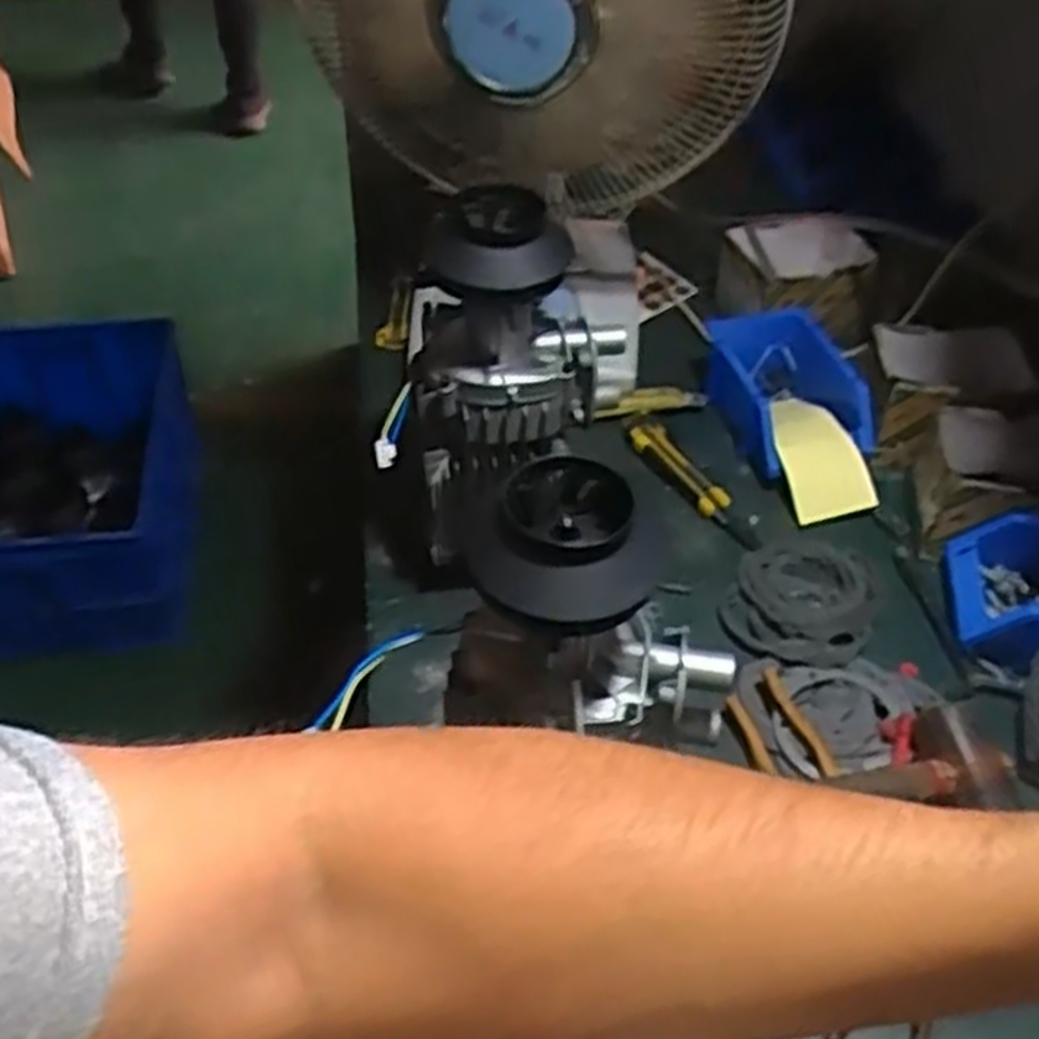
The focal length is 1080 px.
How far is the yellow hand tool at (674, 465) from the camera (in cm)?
105.2
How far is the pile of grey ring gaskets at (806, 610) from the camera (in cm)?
93.9
